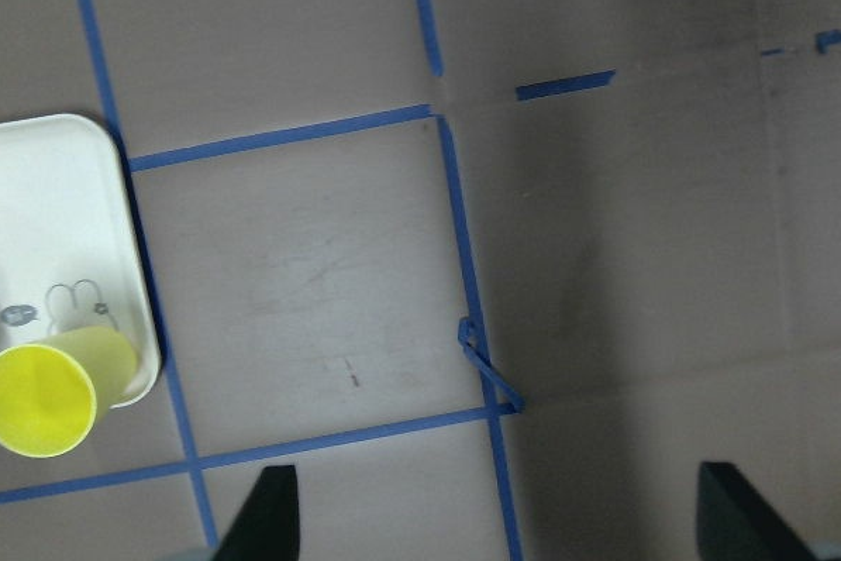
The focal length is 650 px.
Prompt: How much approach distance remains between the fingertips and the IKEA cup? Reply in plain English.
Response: The axial distance from the jaws to the IKEA cup is 29.8 centimeters.

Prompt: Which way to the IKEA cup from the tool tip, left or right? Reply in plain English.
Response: The IKEA cup lies to the gripper's left.

